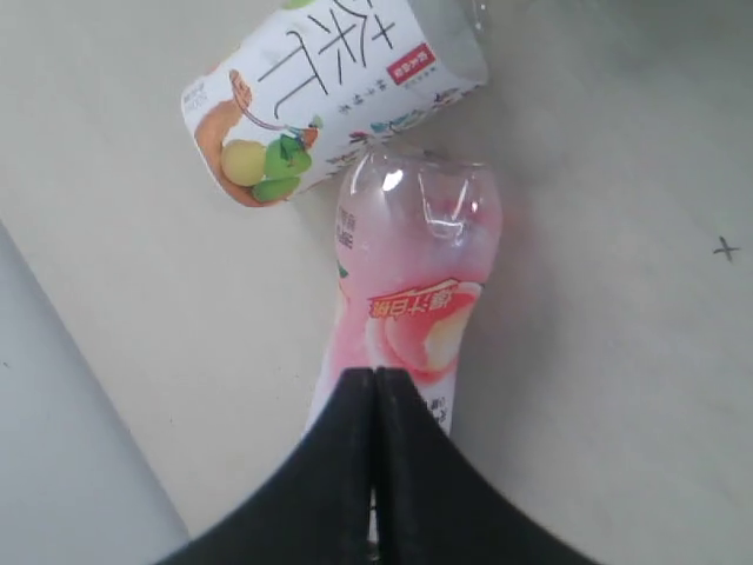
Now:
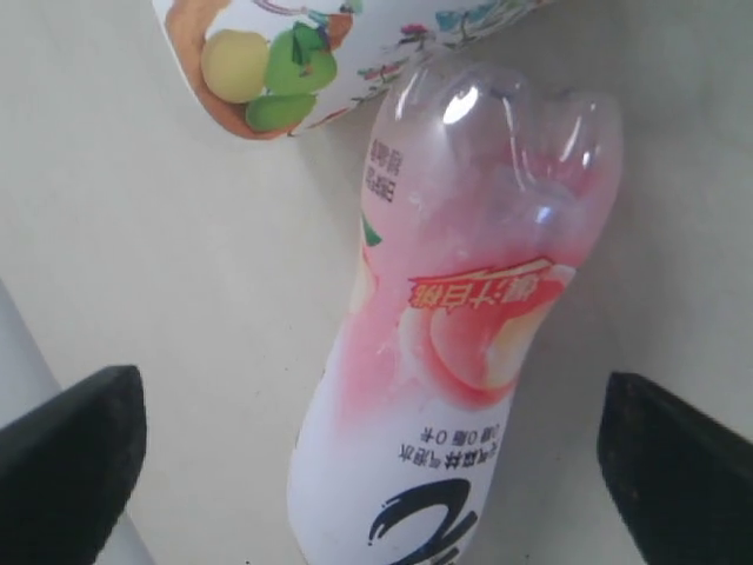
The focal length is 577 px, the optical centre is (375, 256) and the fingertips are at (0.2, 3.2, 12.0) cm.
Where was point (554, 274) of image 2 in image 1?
[463, 289]
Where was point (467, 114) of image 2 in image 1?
[398, 184]
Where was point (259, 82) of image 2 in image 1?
[260, 172]
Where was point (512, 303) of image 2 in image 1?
[436, 309]
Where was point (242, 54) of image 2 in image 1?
[248, 155]
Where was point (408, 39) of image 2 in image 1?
[355, 140]
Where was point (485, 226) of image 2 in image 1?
[411, 260]
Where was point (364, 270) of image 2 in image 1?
[340, 294]
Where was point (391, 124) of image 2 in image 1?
[348, 196]
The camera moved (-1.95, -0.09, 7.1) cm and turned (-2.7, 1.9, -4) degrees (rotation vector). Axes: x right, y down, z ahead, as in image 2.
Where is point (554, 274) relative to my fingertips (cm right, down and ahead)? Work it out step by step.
Match in image 1: (463, 289)
Lens distortion: small
Without the rotation = (463, 289) rotated by (2.7, -1.9, 4) degrees = (442, 267)
Parallax in x = 442 - 554 = -112 px
Pixels from centre = 442 - 375 = 67 px
Depth = (focal length * move right - pixels from centre * move ahead) / parallax = (577 * (-1.95) - 67 * 7.1) / (-112) = (-1125.15 - 475.7) / (-112) = -1600.85 / (-112) = 14.3 cm
Right of the camera = (x - centre x) * depth / focal length = (554 - 375) * 14.3 / 577 = 4.4 cm
Down from the camera = (y - centre y) * depth / focal length = (274 - 256) * 14.3 / 577 = 0.4 cm
Offset = (right, down, depth) - fingertips = (4.4, 0.4, 14.3) - (0.2, 3.2, 12.0) = (4.2, -2.8, 2.3) cm
Between the fingers? no
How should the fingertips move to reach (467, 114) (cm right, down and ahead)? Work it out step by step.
Match in image 1: (398, 184)
Lens distortion: small
Without the rotation = (398, 184) rotated by (2.7, -1.9, 4) degrees = (385, 157)
Parallax in x = 385 - 467 = -82 px
Pixels from centre = 385 - 375 = 10 px
Depth = (focal length * move right - pixels from centre * move ahead) / parallax = (577 * (-1.95) - 10 * 7.1) / (-82) = (-1125.15 - 71) / (-82) = -1196.15 / (-82) = 14.6 cm
Right of the camera = (x - centre x) * depth / focal length = (467 - 375) * 14.6 / 577 = 2.3 cm
Down from the camera = (y - centre y) * depth / focal length = (114 - 256) * 14.6 / 577 = -3.6 cm
Offset = (right, down, depth) - fingertips = (2.3, -3.6, 14.6) - (0.2, 3.2, 12.0) = (2.1, -6.8, 2.6) cm
Between the fingers? no
